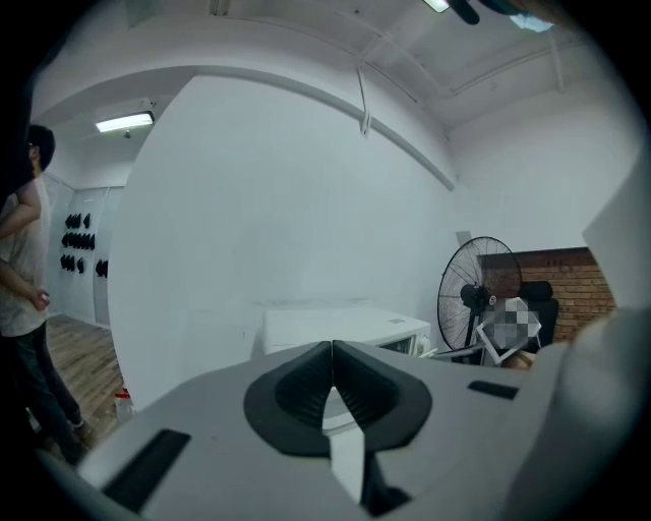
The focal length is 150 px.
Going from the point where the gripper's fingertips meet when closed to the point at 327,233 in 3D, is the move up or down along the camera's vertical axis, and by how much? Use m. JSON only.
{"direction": "up", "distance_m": 0.168}

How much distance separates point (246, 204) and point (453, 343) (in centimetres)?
128.4

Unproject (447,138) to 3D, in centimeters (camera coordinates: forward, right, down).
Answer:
(131.7, 151.0, -154.7)

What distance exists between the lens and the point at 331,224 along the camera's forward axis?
2.039 ft

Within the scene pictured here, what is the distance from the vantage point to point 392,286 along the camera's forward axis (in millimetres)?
770

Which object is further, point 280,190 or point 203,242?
point 280,190

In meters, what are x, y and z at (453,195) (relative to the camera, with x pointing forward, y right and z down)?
(1.287, 1.343, -0.702)

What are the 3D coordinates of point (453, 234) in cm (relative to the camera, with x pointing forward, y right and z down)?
(120.0, 119.3, -25.8)

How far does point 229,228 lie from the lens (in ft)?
1.487

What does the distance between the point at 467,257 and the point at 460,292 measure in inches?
10.51

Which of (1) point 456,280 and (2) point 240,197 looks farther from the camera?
(1) point 456,280

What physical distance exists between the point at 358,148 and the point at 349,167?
0.563 ft

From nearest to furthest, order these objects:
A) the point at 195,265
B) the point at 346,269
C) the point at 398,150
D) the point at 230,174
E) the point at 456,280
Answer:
1. the point at 195,265
2. the point at 230,174
3. the point at 346,269
4. the point at 456,280
5. the point at 398,150

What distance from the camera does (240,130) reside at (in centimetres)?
45.7

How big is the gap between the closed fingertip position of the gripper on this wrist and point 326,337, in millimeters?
206

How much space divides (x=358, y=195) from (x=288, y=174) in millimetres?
337

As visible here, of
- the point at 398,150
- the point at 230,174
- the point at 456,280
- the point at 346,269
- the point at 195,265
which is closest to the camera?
the point at 195,265

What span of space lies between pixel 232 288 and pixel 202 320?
5.75 inches

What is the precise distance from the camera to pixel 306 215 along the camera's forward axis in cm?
57.6

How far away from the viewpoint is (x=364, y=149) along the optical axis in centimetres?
73.4

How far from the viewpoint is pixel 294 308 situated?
54.0cm

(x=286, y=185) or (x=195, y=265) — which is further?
(x=286, y=185)

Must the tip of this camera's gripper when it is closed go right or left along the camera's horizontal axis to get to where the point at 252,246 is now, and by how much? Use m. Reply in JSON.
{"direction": "left", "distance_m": 0.257}

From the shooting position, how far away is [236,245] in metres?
0.463

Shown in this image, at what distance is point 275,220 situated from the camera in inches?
20.59

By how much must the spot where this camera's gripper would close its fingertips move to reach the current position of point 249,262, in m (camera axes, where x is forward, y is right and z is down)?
(0.371, -0.265, -0.053)

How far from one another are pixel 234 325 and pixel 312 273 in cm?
33.2
